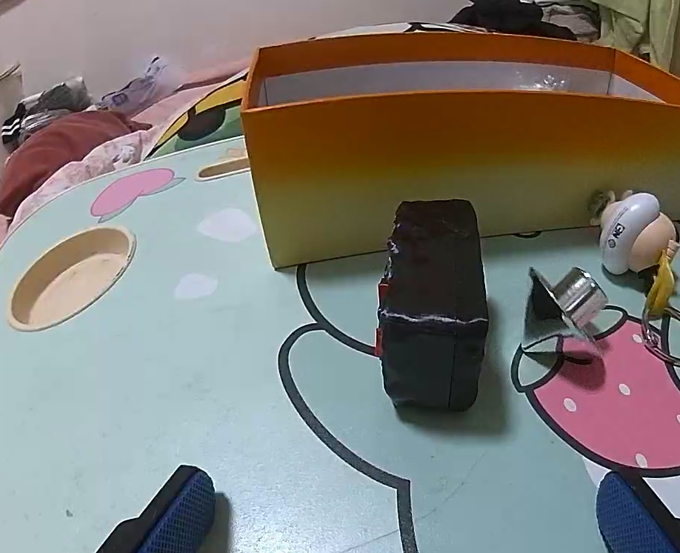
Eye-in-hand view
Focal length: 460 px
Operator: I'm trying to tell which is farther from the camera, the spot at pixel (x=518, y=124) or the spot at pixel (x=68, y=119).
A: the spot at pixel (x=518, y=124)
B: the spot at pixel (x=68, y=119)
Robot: B
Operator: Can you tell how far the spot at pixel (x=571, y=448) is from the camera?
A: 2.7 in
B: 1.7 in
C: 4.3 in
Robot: C
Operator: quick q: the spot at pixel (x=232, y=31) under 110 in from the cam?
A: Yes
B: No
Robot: A
